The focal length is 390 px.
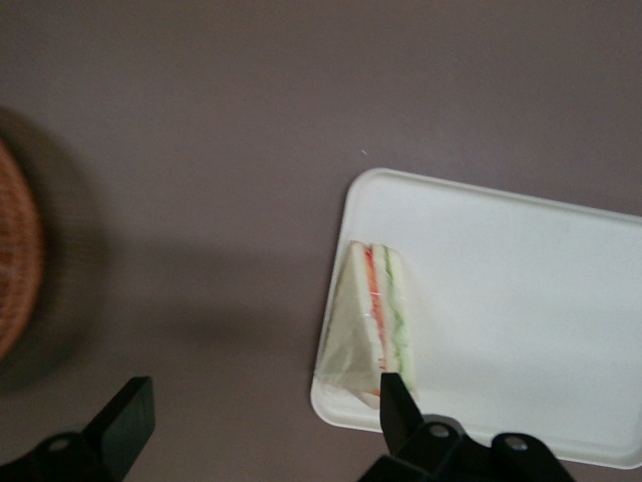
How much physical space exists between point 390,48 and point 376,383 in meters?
0.314

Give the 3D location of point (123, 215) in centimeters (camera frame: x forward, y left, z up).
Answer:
(37.9, 19.5, 3.0)

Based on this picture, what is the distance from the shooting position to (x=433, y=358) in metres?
0.403

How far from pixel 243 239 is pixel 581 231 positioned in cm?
34.5

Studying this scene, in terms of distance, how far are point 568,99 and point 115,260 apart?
0.477 metres

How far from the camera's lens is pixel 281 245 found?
38.8 cm

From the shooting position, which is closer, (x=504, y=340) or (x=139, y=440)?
(x=139, y=440)

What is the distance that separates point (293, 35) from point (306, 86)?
4.9 centimetres

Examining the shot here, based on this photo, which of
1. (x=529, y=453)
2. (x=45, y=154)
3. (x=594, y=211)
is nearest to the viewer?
(x=529, y=453)

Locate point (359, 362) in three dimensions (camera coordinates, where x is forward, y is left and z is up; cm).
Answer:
(36.4, -3.4, -10.8)

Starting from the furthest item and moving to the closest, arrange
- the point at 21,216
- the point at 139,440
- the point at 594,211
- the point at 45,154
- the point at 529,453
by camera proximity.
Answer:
1. the point at 594,211
2. the point at 45,154
3. the point at 21,216
4. the point at 139,440
5. the point at 529,453

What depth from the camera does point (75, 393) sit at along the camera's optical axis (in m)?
0.393

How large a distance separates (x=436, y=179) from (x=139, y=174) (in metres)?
0.291

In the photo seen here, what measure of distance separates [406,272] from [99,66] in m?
0.357

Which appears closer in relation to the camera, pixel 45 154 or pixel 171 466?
pixel 45 154

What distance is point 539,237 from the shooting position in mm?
397

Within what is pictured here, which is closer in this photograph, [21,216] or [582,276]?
[21,216]

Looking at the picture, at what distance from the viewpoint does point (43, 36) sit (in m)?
0.362

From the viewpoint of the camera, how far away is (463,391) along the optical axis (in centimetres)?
40.8

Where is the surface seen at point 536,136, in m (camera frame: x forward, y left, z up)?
(0.387, -0.213, 0.110)

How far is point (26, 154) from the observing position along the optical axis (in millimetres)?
370

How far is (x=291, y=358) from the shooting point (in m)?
0.399

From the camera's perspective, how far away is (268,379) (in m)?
0.400
